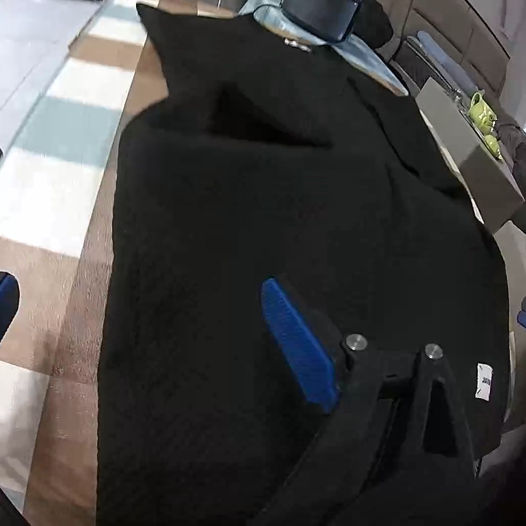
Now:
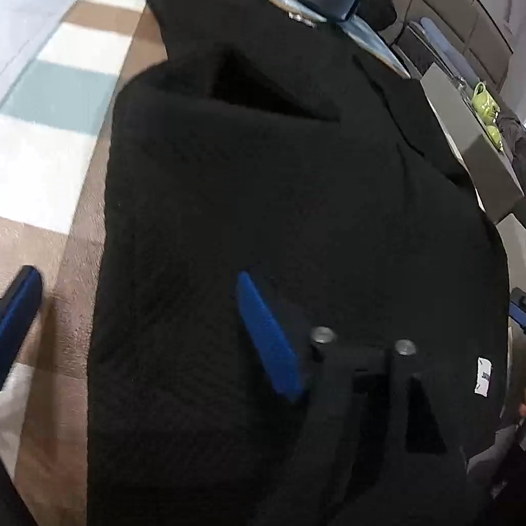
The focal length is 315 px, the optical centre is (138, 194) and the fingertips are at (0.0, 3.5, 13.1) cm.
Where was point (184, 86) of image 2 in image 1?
[183, 123]
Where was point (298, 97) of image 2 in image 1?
[292, 126]
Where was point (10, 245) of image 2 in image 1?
[26, 268]
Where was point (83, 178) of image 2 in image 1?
[92, 207]
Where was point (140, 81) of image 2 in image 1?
[142, 119]
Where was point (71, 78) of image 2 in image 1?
[78, 113]
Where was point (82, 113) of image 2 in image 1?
[89, 147]
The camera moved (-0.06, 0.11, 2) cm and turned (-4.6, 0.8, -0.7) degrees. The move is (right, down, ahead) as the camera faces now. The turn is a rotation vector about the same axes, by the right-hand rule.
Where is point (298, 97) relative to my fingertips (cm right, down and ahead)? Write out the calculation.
Same point in image 1: (292, 126)
Lens distortion: too large to triangulate
Depth by eye ≈ 26.1 cm
Right of the camera ≈ 15.3 cm
Down from the camera ≈ -9.2 cm
From the fingertips = (right, down, depth) - fingertips = (15.3, -9.2, 26.1) - (0.0, 3.5, 13.1) = (15.3, -12.7, 13.0) cm
Would closing now pinch that exact spot? no
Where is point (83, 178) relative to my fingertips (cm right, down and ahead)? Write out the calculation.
Same point in image 1: (92, 207)
Lens distortion: small
With the camera's turn undone = (92, 207) rotated by (4.6, -0.8, 0.7) degrees = (87, 181)
Disparity in x = 87 - 83 = 4 px, too small to triangulate
Depth by eye ≈ 18.6 cm
Right of the camera = (x - centre x) * depth / focal length = (83 - 138) * 18.6 / 315 = -3.2 cm
Down from the camera = (y - centre y) * depth / focal length = (178 - 194) * 18.6 / 315 = -0.9 cm
From the fingertips = (right, down, depth) - fingertips = (-3.2, -0.9, 18.6) - (0.0, 3.5, 13.1) = (-3.2, -4.4, 5.5) cm
Would closing now pinch that exact spot? no
